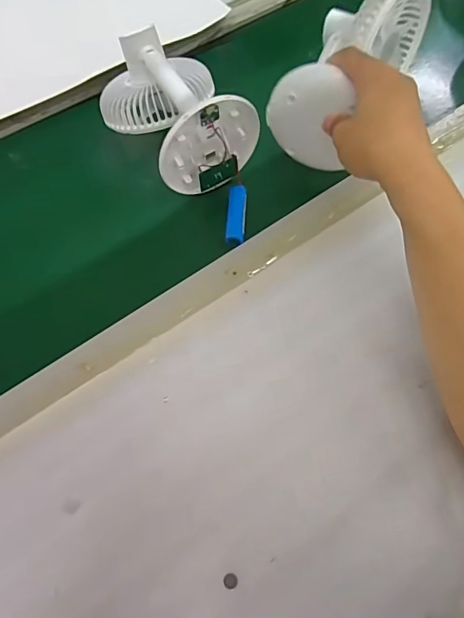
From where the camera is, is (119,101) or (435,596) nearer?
(435,596)

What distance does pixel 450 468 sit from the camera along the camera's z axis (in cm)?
35.1

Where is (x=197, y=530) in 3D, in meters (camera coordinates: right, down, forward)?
(-0.026, 0.163, 0.334)

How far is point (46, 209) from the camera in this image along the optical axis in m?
0.57

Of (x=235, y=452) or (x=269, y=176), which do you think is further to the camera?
(x=269, y=176)

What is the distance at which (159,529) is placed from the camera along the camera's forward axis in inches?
13.21

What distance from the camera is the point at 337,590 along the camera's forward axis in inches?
12.16

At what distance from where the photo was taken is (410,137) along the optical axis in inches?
12.65

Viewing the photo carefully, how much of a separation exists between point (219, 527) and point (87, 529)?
0.315ft

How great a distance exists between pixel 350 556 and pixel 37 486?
22.9 centimetres

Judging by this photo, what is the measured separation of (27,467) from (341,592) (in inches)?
9.36

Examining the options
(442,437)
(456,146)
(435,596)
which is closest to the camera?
(435,596)

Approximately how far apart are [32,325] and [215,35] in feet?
1.48

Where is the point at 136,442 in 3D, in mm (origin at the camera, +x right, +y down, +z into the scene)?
(-75, 105, 358)

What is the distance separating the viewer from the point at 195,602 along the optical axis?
1.029 feet

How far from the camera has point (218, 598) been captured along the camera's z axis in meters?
0.31

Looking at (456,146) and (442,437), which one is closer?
(442,437)

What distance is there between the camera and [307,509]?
0.33 meters

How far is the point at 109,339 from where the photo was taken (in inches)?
15.92

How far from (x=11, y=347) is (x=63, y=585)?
10.43 inches

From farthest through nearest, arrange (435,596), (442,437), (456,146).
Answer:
(456,146) > (442,437) > (435,596)

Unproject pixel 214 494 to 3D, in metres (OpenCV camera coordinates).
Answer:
(-0.014, 0.140, 0.343)

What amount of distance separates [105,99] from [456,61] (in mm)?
505
